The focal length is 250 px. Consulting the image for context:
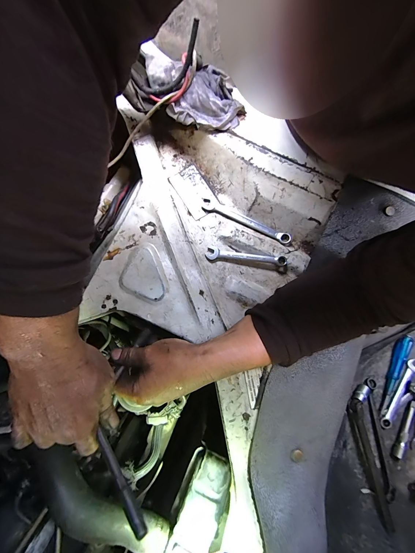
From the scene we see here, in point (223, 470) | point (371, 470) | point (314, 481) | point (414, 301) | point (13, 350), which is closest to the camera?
point (13, 350)

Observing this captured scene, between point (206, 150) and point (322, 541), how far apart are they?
56.6 centimetres

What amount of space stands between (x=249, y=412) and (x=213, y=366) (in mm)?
117

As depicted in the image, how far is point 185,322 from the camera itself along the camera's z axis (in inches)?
14.77

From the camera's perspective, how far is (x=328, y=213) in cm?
39.5

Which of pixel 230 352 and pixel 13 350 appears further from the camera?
pixel 230 352

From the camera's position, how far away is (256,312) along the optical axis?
1.131ft

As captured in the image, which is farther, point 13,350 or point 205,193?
point 205,193

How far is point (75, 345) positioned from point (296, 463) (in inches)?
12.78

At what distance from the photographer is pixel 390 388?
56.2cm

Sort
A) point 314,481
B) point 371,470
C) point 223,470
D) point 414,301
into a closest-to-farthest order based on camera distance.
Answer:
point 414,301 → point 314,481 → point 223,470 → point 371,470

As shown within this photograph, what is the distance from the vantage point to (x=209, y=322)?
0.376 m

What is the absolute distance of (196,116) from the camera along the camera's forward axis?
1.270 ft

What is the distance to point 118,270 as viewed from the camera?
1.308 feet

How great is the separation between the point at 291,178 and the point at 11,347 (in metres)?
0.409

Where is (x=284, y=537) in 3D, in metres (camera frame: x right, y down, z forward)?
(0.092, 0.311, 0.300)

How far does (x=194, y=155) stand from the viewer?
0.432 m

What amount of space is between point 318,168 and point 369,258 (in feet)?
0.607

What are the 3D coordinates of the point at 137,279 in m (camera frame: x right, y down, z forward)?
(-0.109, 0.004, 0.390)

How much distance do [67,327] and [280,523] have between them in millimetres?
341

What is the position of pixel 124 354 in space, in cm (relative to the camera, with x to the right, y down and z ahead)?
(-11.2, 10.4, 33.7)

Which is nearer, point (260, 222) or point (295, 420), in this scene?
point (295, 420)

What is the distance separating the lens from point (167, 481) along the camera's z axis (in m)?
0.584
